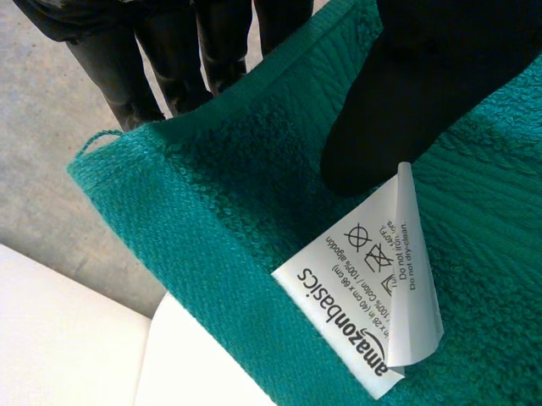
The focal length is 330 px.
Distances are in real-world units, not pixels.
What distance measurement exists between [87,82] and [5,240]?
26.4cm

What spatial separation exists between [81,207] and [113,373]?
24.4 centimetres

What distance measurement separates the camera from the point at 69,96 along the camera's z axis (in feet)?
1.516

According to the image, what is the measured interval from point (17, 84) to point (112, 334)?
36.6 centimetres

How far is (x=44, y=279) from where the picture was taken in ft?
1.542

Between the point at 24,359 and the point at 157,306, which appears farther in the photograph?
the point at 157,306

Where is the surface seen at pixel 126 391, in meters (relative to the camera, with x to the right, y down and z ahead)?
(-0.174, 0.223, 0.396)

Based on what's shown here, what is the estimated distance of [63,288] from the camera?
483mm

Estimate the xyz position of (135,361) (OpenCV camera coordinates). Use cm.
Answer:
(-18.3, 21.1, 44.5)

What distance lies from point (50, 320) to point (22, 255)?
134mm

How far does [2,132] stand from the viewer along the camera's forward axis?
45.4 centimetres

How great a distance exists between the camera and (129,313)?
1.747 ft

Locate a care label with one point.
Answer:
[364,314]

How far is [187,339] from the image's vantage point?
38.7cm

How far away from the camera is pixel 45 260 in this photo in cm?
50.7

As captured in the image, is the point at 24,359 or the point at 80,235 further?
the point at 80,235

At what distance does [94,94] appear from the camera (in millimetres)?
469
